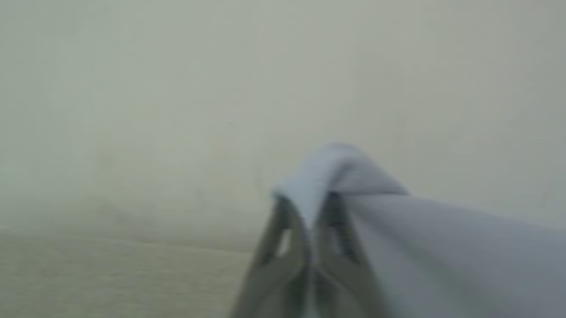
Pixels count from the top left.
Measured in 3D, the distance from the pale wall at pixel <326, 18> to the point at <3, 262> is 29.1 cm.
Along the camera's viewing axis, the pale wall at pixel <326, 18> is 33.0 cm out.
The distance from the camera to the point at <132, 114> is 39.5 cm.
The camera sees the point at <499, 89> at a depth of 33.2 cm.
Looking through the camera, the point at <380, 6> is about 32.2 cm away.
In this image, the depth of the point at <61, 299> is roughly 27.0 cm.
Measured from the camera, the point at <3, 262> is 29.7 cm away.
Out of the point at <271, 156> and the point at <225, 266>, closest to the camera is the point at <225, 266>.
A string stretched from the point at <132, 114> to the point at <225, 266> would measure 17.8 cm.
